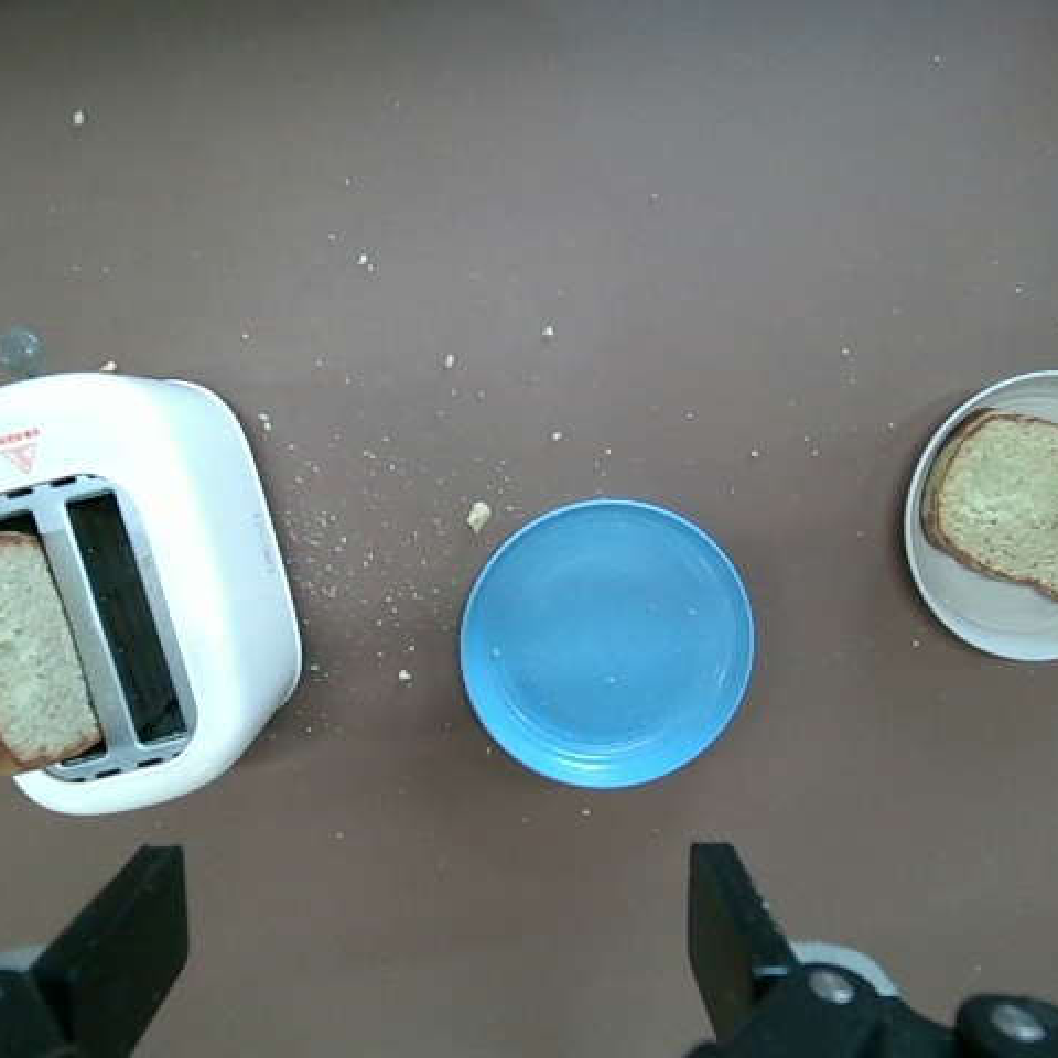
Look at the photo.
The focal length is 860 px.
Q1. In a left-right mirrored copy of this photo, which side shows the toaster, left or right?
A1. right

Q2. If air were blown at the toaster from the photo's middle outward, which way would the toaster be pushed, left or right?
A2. left

